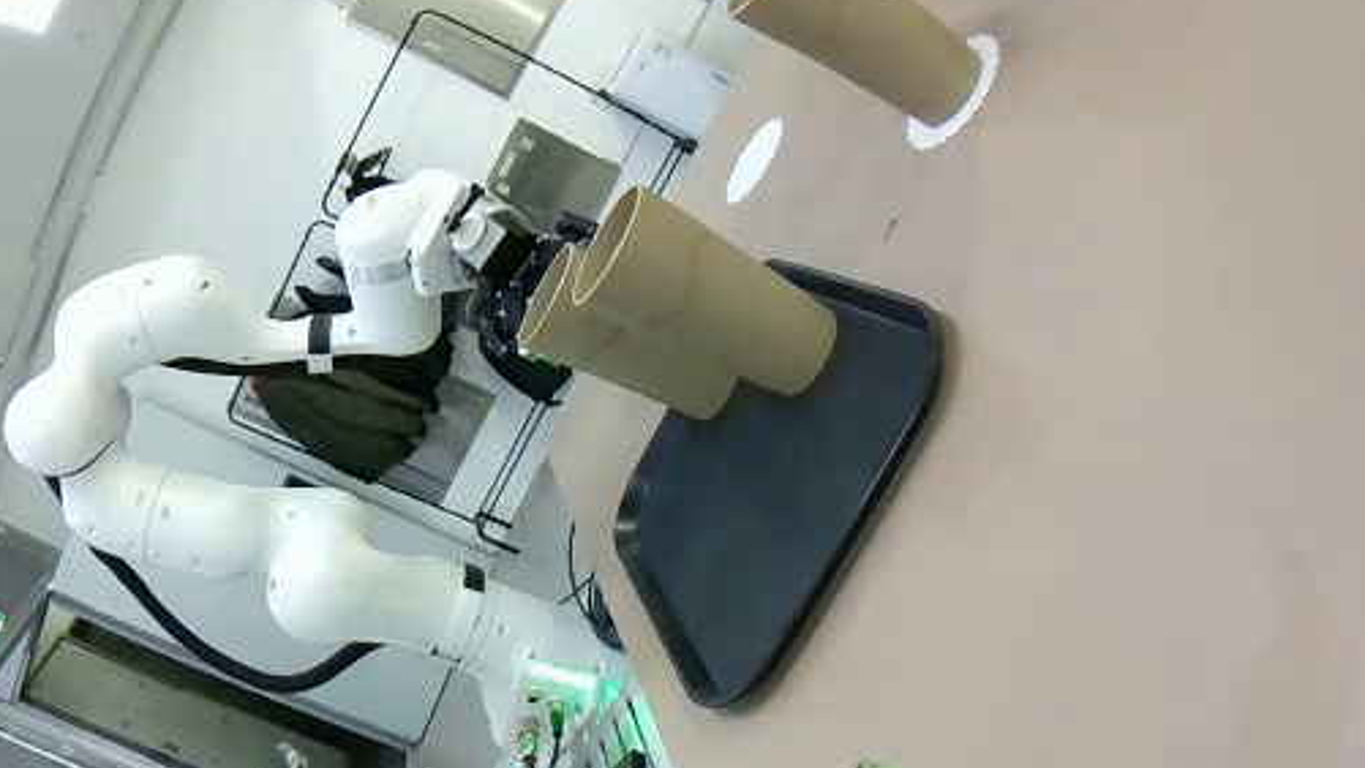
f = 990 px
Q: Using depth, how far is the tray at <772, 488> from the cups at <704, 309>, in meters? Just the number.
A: 0.12
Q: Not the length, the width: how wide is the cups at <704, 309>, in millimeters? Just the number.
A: 74
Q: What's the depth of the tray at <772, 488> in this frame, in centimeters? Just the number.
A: 62
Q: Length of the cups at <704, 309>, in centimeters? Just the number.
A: 17
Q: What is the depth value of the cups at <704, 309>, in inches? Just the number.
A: 23
